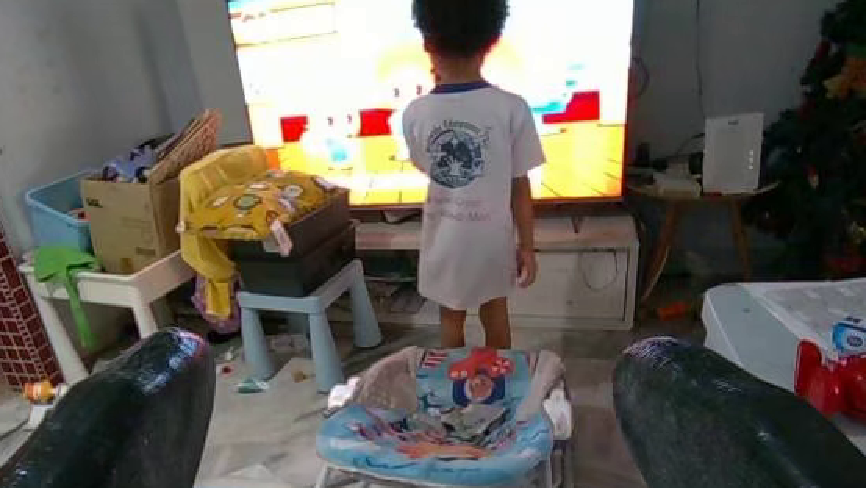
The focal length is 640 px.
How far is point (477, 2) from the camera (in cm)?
109.4
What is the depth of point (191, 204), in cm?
159.5
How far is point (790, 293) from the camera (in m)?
0.96
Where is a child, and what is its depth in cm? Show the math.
Location: (471, 136)
Edges: (412, 158), (539, 146)
Apparent size = sqrt((539 - 412)^2 + (158 - 146)^2) = 128 px
Real size ≈ 25.1 cm
Distance from the camera = focal length * real size / apparent size = 640 * 25.1 / 128 = 125.5 cm
